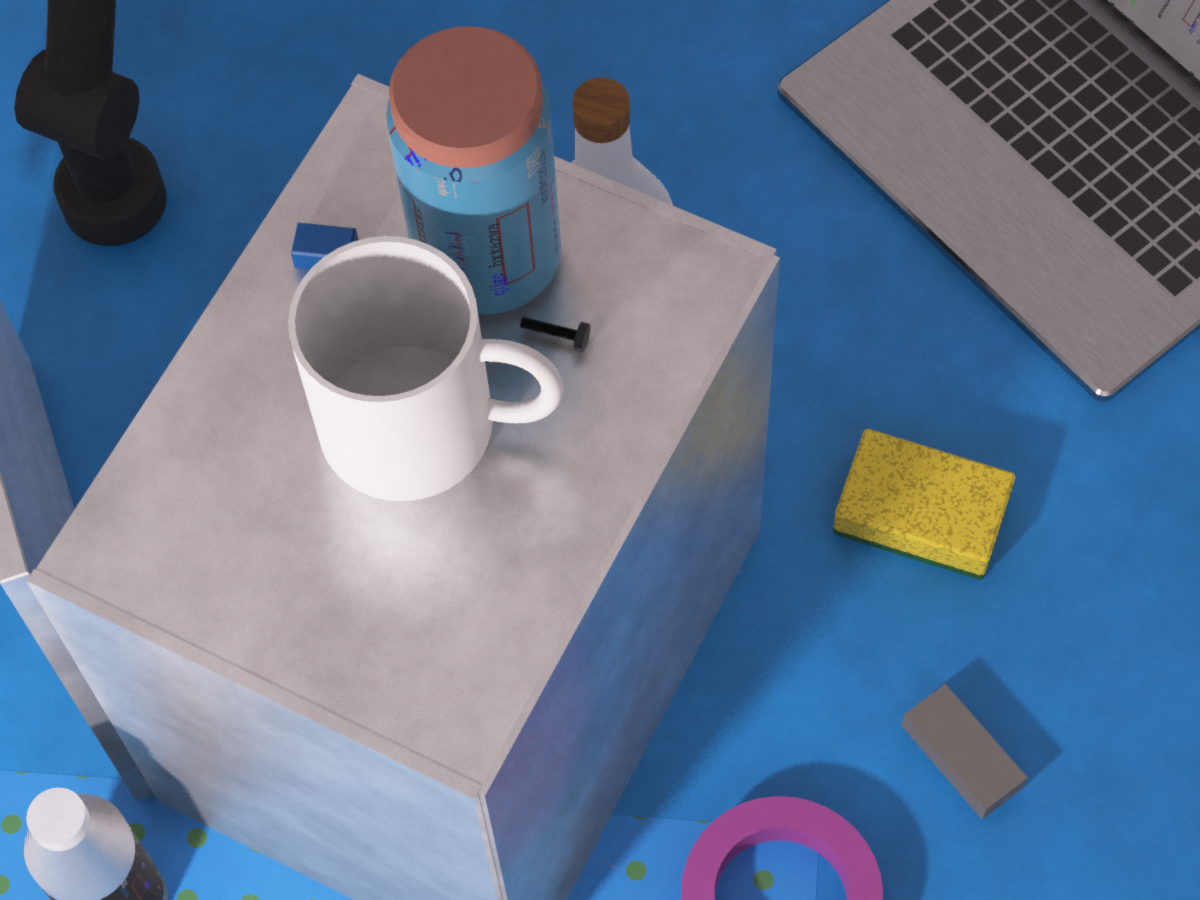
- From the camera, how far is point column 1164, row 821 in meters? A rough figure will do.
- Point column 1164, row 821 sits about 1.4 meters away.
- From the camera, how far is the jar at column 478, row 161 in meters? A rough figure will do.
- The jar at column 478, row 161 sits about 1.1 meters away.
- From the camera, how far is the bolt at column 560, row 331 in meters? A rough figure will do.
- The bolt at column 560, row 331 sits about 1.2 meters away.
